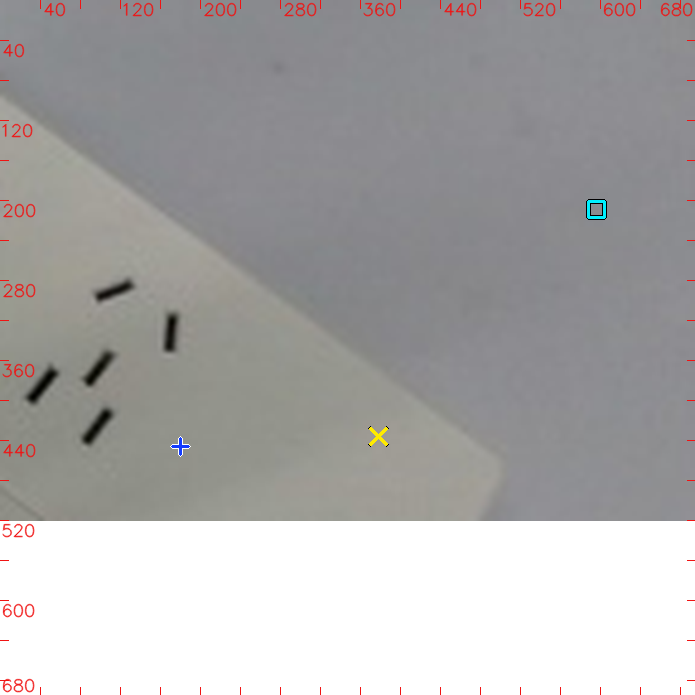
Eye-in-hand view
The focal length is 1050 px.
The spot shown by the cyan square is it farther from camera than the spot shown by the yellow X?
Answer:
yes
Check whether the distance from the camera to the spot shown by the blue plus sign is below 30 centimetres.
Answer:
yes
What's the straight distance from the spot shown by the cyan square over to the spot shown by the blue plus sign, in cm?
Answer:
approximately 12.8 centimetres
